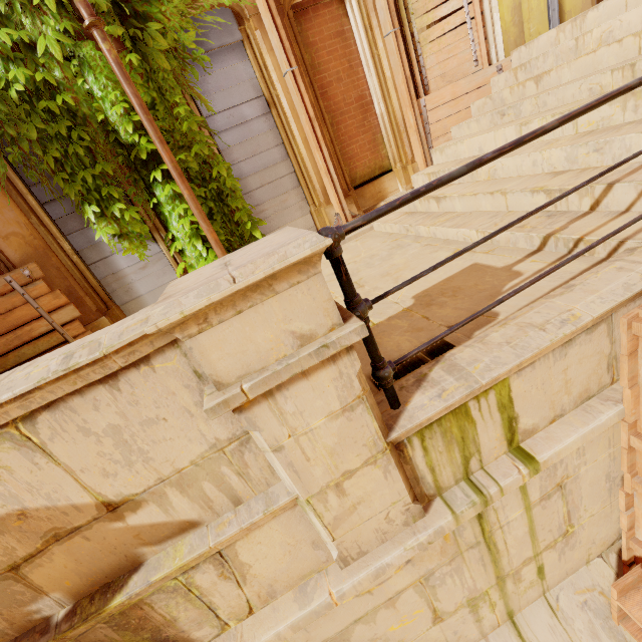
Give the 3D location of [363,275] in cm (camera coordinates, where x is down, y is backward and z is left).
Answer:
(-57, -399, -53)

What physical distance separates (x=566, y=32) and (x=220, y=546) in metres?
7.31

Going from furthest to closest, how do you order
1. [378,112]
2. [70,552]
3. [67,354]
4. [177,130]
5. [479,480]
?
[378,112], [177,130], [479,480], [70,552], [67,354]

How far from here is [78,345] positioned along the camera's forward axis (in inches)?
46.8

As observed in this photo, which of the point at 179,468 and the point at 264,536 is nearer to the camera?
the point at 179,468

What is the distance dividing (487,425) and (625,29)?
202 inches

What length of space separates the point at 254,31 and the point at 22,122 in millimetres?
3813

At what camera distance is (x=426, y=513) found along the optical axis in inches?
72.9

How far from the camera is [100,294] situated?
5.67 metres

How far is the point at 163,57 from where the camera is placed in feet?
16.1

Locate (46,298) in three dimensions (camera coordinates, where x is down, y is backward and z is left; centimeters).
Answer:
(-37, -523, 447)

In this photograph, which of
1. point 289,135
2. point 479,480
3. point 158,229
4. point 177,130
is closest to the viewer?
point 479,480

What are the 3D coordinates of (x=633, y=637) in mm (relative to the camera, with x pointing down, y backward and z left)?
(2521, -2557, -2489)

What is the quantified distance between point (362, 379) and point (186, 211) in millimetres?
5093

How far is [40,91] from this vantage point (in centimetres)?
443

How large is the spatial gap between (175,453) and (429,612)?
224cm

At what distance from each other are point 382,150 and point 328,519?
24.5 ft

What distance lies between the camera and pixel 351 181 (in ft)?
23.3

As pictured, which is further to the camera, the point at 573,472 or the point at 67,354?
the point at 573,472

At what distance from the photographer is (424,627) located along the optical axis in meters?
2.32

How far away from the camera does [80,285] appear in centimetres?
549

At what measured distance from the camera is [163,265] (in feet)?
19.7

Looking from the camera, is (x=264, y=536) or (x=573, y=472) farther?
(x=573, y=472)
